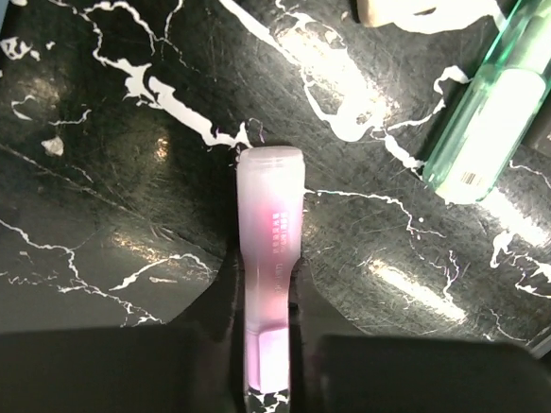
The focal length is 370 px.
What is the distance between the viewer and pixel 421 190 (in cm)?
15.1

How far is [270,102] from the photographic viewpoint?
125 millimetres

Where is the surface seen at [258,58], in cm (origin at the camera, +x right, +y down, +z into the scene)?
(-0.5, -4.7, 11.8)

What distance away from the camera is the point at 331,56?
0.397ft

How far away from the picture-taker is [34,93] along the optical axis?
113 millimetres

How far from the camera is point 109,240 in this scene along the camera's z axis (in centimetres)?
14.1

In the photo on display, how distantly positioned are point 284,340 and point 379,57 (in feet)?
0.367

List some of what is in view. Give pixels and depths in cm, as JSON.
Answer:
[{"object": "lilac marker", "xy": [270, 200], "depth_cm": 12.2}]

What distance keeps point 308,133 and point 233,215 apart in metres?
0.042

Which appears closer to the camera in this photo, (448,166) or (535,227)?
(448,166)

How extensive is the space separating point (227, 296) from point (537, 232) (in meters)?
0.156

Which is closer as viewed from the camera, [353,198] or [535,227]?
[353,198]

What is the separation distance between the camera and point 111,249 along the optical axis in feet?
0.467

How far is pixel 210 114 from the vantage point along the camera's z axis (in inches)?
4.89

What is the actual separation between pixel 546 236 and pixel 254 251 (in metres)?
0.143

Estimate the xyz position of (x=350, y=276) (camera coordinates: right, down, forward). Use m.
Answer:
(0.034, 0.032, 0.167)

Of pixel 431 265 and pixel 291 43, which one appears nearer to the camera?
pixel 291 43

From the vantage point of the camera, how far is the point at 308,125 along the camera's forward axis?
13.1 cm
